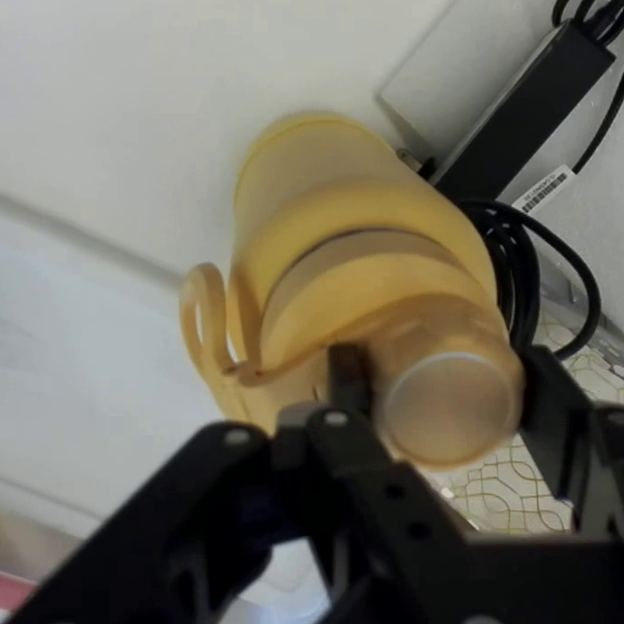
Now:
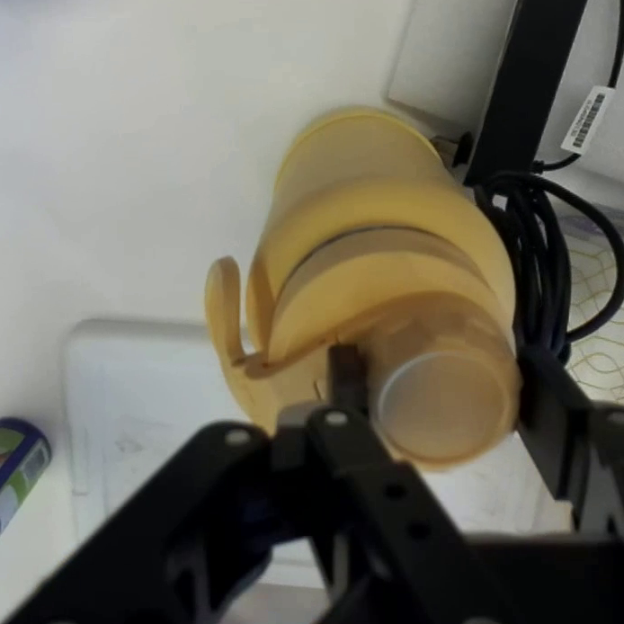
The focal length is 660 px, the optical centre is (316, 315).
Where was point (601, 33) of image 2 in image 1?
[584, 123]
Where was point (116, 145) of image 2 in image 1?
[96, 23]
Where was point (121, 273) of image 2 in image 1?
[46, 157]
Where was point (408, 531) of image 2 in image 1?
on the gripper
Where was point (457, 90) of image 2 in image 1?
[446, 117]
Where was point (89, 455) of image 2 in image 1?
out of view
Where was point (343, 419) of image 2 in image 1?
on the gripper
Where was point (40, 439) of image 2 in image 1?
out of view
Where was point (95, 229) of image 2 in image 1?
[37, 100]
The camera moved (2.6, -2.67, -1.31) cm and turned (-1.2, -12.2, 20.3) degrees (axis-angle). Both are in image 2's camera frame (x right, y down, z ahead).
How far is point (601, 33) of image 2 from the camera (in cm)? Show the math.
Same point in image 1: (584, 123)
Lens distortion: small
Corrected for the turn = (584, 123) rotated by (1.2, 12.2, -20.3) degrees = (665, -30)
Disparity in x = 665 - 601 = 64 px
Pixels from centre = 665 - 316 = 349 px
Depth = (focal length × move right - pixels from centre × move ahead) / disparity = (660 × 2.6 - 349 × (-1.31)) / 64 = (1716 - (-457.19)) / 64 = 2173.19 / 64 = 34.0 cm
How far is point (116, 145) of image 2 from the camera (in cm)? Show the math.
Same point in image 1: (96, 23)
Lens distortion: small
Corrected for the turn = (96, 23) rotated by (1.2, 12.2, -20.3) degrees = (156, 91)
Disparity in y = 91 - 145 = -54 px
Pixels from centre = 91 - 315 = -224 px
Depth = (focal length × move down - pixels from centre × move ahead) / disparity = (660 × (-2.67) - (-224) × (-1.31)) / (-54) = (-1762.2 - 293.44) / (-54) = -2055.64 / (-54) = 38.1 cm
